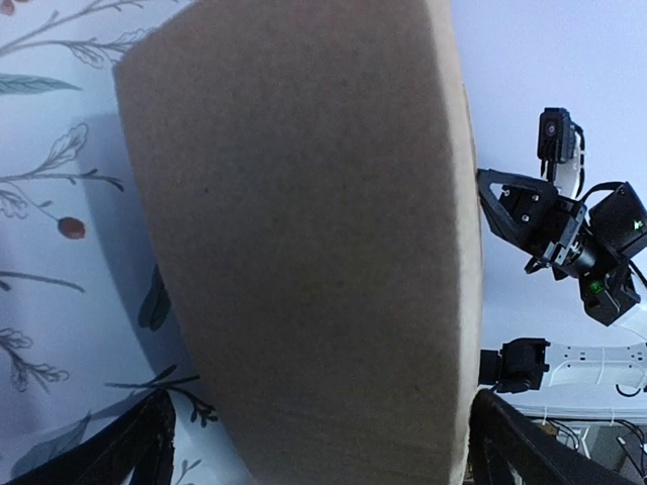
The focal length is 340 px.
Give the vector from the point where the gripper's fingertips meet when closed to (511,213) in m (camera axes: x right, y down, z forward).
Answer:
(0.176, -0.075, 0.193)

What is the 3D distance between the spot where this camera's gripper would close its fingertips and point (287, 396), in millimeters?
24

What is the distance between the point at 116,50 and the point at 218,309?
0.270ft

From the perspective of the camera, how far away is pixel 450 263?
0.164 ft

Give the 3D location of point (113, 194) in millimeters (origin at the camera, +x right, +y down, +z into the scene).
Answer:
(-58, -12, 84)

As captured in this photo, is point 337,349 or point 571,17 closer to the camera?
point 337,349

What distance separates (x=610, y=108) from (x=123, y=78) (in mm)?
786

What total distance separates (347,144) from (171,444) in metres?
0.101

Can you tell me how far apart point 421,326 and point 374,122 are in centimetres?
3.4

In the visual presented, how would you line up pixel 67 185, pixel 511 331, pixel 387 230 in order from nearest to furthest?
pixel 387 230 → pixel 67 185 → pixel 511 331

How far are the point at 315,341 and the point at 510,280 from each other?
750mm

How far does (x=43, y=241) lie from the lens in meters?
0.067

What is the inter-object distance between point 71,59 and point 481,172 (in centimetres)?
29.2

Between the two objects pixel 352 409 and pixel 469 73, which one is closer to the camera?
pixel 352 409

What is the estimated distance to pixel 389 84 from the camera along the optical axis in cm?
4.4

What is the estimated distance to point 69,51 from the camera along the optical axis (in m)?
0.068

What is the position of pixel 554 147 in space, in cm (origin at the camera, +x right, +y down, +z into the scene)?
(22.2, -8.6, 26.8)

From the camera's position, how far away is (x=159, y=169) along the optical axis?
67 mm

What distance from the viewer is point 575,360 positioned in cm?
41.8

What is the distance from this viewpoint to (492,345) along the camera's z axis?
73.0cm

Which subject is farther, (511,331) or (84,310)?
(511,331)

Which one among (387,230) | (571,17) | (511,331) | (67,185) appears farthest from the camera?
(511,331)

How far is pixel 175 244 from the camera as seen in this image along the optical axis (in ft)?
0.237

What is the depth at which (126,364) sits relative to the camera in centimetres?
8.5

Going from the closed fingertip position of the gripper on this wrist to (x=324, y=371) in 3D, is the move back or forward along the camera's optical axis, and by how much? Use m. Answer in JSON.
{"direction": "back", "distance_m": 0.025}

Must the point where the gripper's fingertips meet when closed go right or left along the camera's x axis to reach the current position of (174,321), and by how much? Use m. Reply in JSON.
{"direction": "left", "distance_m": 0.047}

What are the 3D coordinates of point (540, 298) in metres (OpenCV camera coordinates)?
(0.489, 0.136, 0.652)
